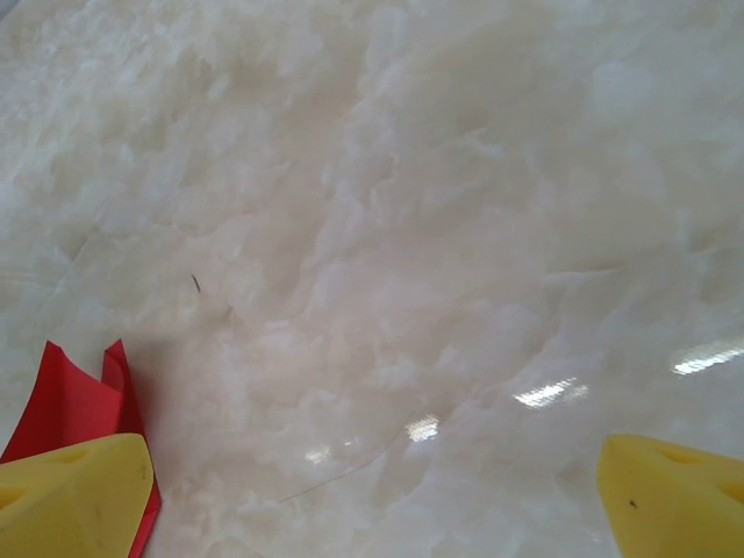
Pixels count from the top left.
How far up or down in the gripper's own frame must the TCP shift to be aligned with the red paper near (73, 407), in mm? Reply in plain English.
It's 83 mm down.
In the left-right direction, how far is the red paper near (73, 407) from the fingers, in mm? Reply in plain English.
Probably 151 mm to the left.
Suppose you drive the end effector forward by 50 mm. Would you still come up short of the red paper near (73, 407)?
yep
